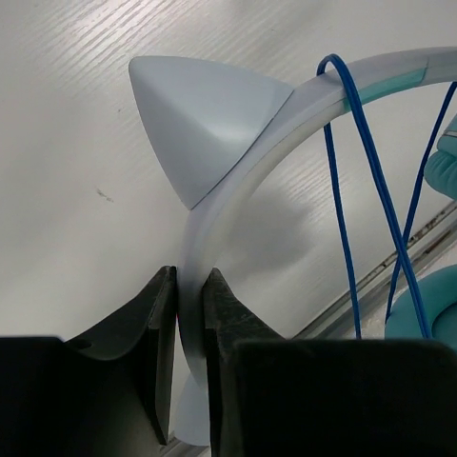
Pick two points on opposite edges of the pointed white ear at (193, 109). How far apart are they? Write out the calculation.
Actual size ≈ 4.5 cm
Opposite edges: (133, 58), (246, 153)
Size in pixels = √((246 - 133)² + (153 - 58)²) = 148 px
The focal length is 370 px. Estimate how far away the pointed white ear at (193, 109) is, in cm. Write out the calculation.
Depth = focal length × actual size / size in pixels = 370 × 4.5 / 148 = 11.2 cm
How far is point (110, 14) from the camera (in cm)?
24.2
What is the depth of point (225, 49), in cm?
26.0
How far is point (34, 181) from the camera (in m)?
0.253
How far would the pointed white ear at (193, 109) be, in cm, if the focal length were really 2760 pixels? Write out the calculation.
Depth = focal length × actual size / size in pixels = 2760 × 4.5 / 148 = 83.9 cm
